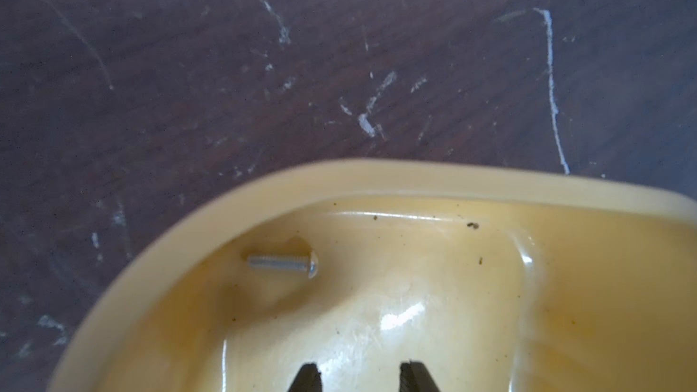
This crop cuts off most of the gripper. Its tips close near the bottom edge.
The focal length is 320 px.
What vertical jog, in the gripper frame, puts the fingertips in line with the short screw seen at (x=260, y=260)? Up: 0.8 inches
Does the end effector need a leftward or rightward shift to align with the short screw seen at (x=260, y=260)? Left
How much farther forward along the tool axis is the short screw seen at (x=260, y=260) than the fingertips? Approx. 1.1 inches
